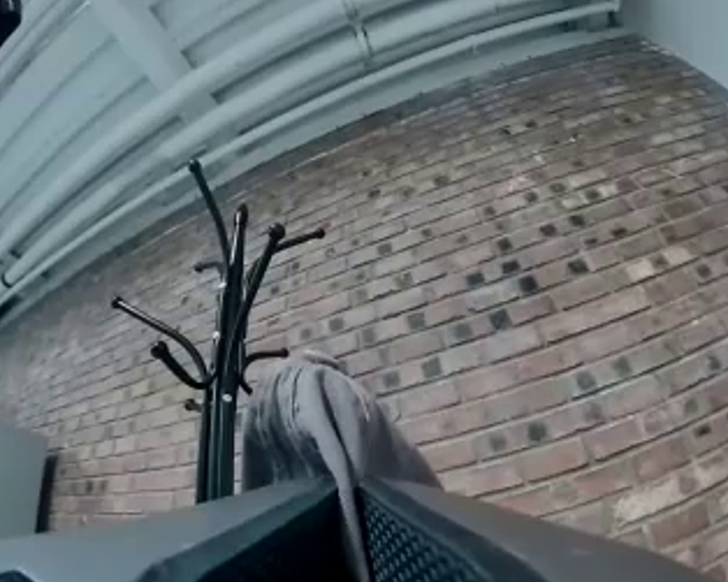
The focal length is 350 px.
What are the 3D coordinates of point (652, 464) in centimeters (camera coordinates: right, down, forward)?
(49.4, 29.3, 46.1)

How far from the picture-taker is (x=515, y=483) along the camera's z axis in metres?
0.535

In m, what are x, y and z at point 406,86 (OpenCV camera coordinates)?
(0.177, -0.831, 1.308)

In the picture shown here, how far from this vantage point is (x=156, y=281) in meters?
1.256

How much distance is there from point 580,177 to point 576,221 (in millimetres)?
163

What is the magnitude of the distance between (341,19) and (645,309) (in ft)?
4.123

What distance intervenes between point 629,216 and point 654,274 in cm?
16.9

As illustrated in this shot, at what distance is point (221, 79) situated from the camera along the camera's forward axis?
112.3 cm

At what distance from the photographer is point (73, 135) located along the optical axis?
55.80 inches

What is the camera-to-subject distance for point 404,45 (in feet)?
3.807

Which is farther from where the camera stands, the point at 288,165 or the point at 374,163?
the point at 288,165

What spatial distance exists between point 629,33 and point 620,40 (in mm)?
112

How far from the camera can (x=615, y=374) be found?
566mm

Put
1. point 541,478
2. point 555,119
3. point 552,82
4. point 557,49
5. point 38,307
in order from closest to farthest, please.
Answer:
point 541,478 → point 555,119 → point 552,82 → point 557,49 → point 38,307

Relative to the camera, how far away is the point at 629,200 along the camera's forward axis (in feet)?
2.420

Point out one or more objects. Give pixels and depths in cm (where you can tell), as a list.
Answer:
- stand (228,372): 47.1 cm
- cloth (321,418)

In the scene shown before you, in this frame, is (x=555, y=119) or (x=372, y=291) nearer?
(x=372, y=291)

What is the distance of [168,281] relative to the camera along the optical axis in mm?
1225
